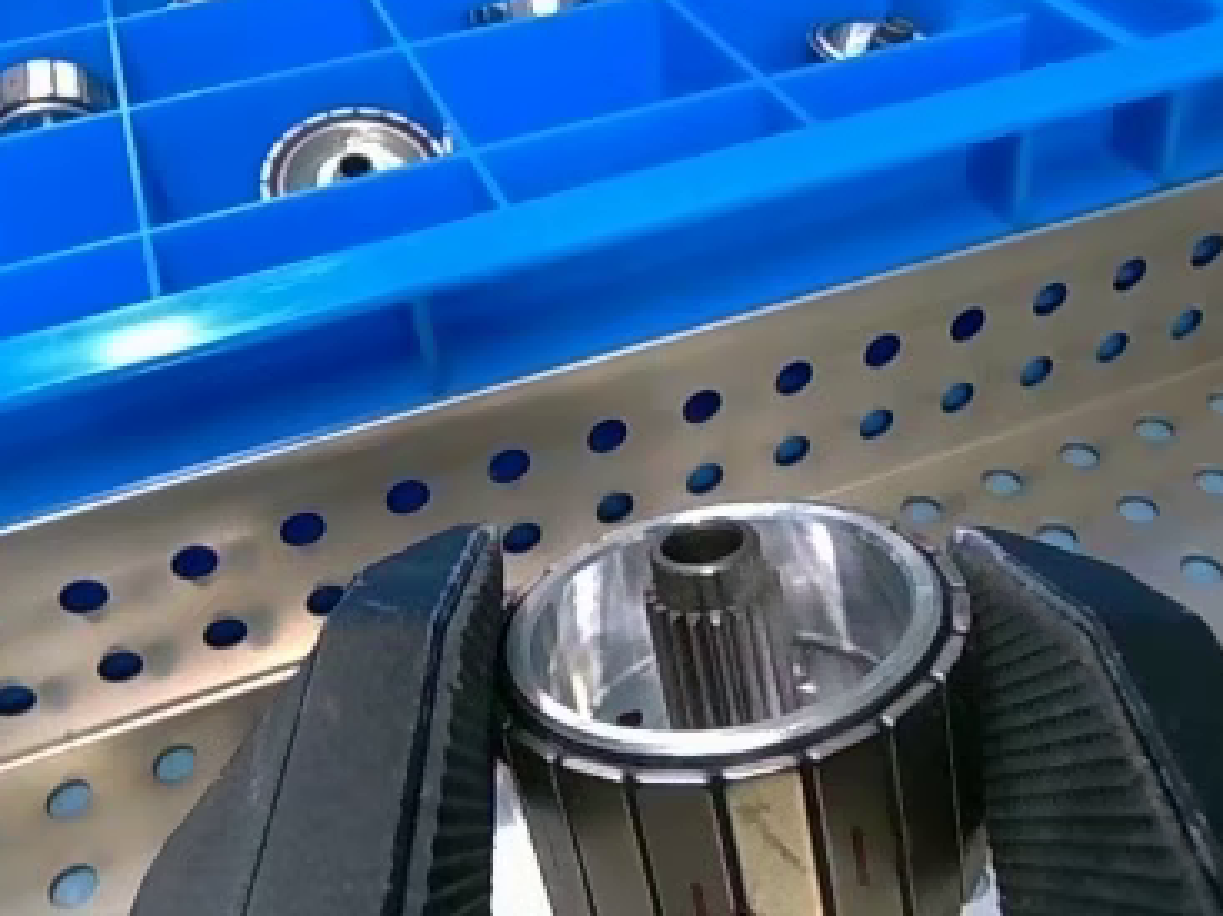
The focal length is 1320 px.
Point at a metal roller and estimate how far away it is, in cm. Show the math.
Position in the image: (738, 737)
Edges: (515, 769), (974, 742)
Size in pixels = sqrt((974 - 515)^2 + (769 - 742)^2) = 460 px
Actual size ≈ 3.2 cm
Distance = focal length * actual size / size in pixels = 1320 * 3.2 / 460 = 9.2 cm
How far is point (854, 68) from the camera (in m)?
0.246
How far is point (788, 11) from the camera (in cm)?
29.0
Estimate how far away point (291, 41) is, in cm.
31.1
